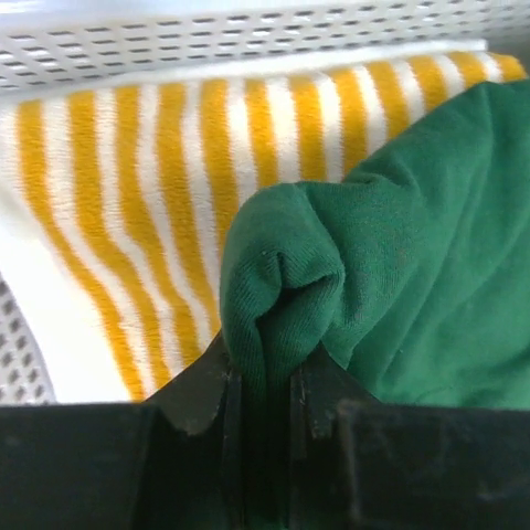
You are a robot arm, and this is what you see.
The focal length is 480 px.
Query: How far ahead of your fingertips is the green garment at (511, 243), counting only the way the gripper faces? (in m) No need to be exact.
Result: about 0.03 m
Query: How far in front of the tool tip does the yellow-striped cloth at (137, 210) sit along the tool axis, ignoring sideways offset? (in m) No need to be exact.
Result: about 0.06 m
Query: Verify: TCP axis passes within 0.027 m of the yellow-striped cloth at (137, 210). Write 1 for yes and 0 for no.
Result: 0
Query: Is the green garment at (511, 243) on the gripper's right or left side?
Result: right
